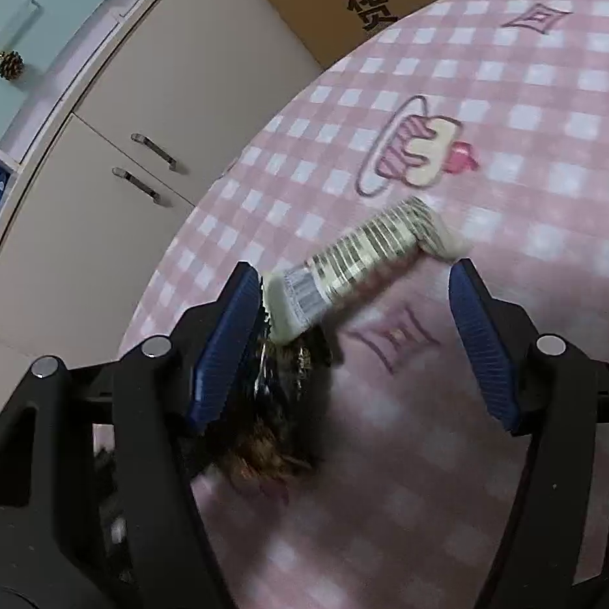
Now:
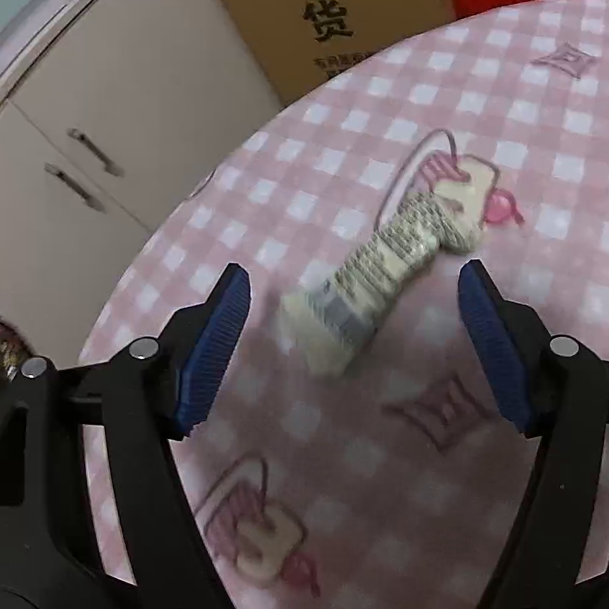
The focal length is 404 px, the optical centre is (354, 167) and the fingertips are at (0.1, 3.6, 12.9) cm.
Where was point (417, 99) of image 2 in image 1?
[400, 71]
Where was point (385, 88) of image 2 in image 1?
[376, 66]
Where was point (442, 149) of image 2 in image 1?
[416, 112]
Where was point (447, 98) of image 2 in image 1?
[425, 68]
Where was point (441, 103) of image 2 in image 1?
[420, 73]
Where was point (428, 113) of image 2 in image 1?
[409, 82]
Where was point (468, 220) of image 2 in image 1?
[430, 170]
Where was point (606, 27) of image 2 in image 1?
out of view
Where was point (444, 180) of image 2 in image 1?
[415, 139]
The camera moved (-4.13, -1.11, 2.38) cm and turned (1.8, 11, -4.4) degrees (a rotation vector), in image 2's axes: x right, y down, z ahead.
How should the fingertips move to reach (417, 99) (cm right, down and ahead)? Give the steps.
In image 1: (400, 71)
Lens distortion: small
Without the rotation = (400, 71) rotated by (-1.8, -11, 4.4) degrees = (329, 86)
Disparity in x = 329 - 417 = -88 px
Pixels from centre = 329 - 354 = -25 px
Depth = (focal length * move right - pixels from centre * move ahead) / disparity = (404 * (-4.13) - (-25) * 2.38) / (-88) = (-1668.52 - (-59.5)) / (-88) = -1609.02 / (-88) = 18.3 cm
Right of the camera = (x - centre x) * depth / focal length = (417 - 354) * 18.3 / 404 = 2.9 cm
Down from the camera = (y - centre y) * depth / focal length = (99 - 167) * 18.3 / 404 = -3.1 cm
From the fingertips = (right, down, depth) - fingertips = (2.9, -3.1, 18.3) - (0.1, 3.6, 12.9) = (2.8, -6.7, 5.4) cm
Between the fingers? no
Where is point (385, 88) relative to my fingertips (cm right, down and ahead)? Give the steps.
In image 1: (376, 66)
Lens distortion: small
Without the rotation = (376, 66) rotated by (-1.8, -11, 4.4) degrees = (305, 78)
Disparity in x = 305 - 385 = -80 px
Pixels from centre = 305 - 354 = -49 px
Depth = (focal length * move right - pixels from centre * move ahead) / disparity = (404 * (-4.13) - (-49) * 2.38) / (-80) = (-1668.52 - (-116.62)) / (-80) = -1551.9 / (-80) = 19.4 cm
Right of the camera = (x - centre x) * depth / focal length = (385 - 354) * 19.4 / 404 = 1.5 cm
Down from the camera = (y - centre y) * depth / focal length = (88 - 167) * 19.4 / 404 = -3.8 cm
From the fingertips = (right, down, depth) - fingertips = (1.5, -3.8, 19.4) - (0.1, 3.6, 12.9) = (1.4, -7.4, 6.5) cm
Between the fingers? no
